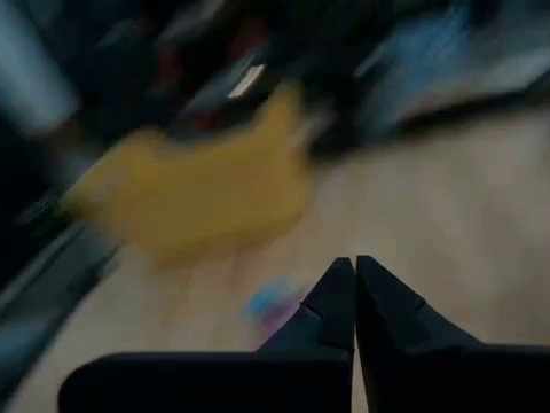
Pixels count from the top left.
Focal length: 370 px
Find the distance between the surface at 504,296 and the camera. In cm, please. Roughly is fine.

27 centimeters.

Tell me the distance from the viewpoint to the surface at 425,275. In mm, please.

It's 316 millimeters away.

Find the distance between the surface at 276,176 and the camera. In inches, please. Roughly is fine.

Somewhere near 16 inches.

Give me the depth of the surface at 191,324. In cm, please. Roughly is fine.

Looks like 37 centimeters.

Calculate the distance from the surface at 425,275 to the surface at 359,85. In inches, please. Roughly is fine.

My estimate is 12 inches.

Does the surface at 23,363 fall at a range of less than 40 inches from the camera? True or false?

true

